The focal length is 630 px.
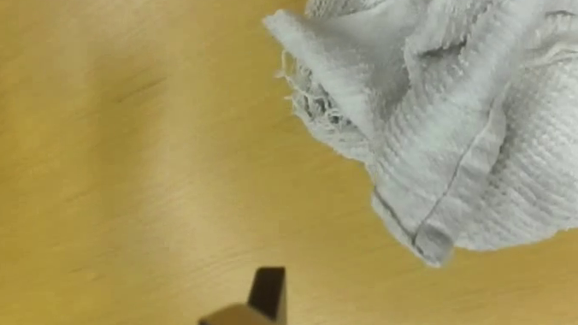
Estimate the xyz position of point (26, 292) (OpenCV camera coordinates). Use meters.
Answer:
(-0.206, 0.104, 0.507)

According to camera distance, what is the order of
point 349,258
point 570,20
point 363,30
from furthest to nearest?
1. point 349,258
2. point 363,30
3. point 570,20

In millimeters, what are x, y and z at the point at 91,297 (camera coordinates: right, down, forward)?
(-149, 102, 482)

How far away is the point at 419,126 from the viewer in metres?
0.26

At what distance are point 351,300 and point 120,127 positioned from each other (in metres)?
0.19

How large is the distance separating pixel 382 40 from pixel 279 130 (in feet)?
0.31

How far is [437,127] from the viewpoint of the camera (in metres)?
0.25

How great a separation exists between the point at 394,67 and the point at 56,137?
25.4 centimetres

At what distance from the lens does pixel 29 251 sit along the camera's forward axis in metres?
0.49

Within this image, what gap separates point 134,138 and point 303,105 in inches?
4.84

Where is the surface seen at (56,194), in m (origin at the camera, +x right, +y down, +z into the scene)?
(-0.163, 0.023, 0.457)

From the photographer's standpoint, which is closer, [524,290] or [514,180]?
[514,180]

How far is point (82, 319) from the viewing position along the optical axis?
19.44 inches

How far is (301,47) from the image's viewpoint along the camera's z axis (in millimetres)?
299

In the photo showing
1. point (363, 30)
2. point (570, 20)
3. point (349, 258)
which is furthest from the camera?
point (349, 258)

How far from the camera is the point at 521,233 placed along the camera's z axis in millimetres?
261

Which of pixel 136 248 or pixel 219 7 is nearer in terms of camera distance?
pixel 219 7

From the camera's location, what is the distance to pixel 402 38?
0.30m

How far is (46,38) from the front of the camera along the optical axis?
41.2 cm

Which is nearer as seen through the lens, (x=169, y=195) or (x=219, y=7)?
(x=219, y=7)

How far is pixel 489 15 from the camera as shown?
24.4cm

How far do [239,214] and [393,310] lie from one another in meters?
0.12

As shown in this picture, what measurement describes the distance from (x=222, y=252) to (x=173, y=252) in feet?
0.13
